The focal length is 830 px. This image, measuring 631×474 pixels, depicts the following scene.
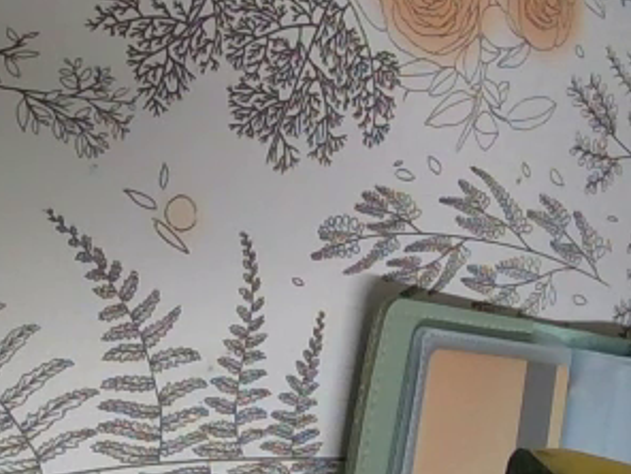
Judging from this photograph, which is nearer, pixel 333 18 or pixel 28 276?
pixel 28 276

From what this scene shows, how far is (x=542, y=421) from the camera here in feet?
0.744

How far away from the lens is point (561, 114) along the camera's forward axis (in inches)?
9.44

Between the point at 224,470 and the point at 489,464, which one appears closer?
the point at 224,470

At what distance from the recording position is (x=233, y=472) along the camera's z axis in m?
0.180

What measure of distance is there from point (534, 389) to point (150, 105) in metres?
0.126

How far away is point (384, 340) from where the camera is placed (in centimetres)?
19.4

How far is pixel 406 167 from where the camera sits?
0.205 m

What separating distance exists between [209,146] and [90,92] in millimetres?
28

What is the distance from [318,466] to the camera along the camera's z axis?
0.195 meters

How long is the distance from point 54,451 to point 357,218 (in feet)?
0.278

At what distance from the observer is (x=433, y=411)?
0.202 metres

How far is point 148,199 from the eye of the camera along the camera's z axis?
0.532 ft

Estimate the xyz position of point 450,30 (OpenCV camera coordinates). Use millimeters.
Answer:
(34, -52, 211)

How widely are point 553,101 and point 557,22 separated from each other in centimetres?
2.2

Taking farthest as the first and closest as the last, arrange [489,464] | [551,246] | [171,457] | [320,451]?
1. [551,246]
2. [489,464]
3. [320,451]
4. [171,457]

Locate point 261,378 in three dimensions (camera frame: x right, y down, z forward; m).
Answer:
(-0.012, 0.031, 0.183)

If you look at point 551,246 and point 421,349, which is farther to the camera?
point 551,246

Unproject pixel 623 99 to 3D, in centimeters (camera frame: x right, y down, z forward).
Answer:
(9.1, -4.1, 25.7)

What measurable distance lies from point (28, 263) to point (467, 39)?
0.126 m

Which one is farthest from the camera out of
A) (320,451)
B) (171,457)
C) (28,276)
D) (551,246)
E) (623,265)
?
(623,265)

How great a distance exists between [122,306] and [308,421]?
55 millimetres

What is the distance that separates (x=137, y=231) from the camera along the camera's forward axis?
6.35 inches
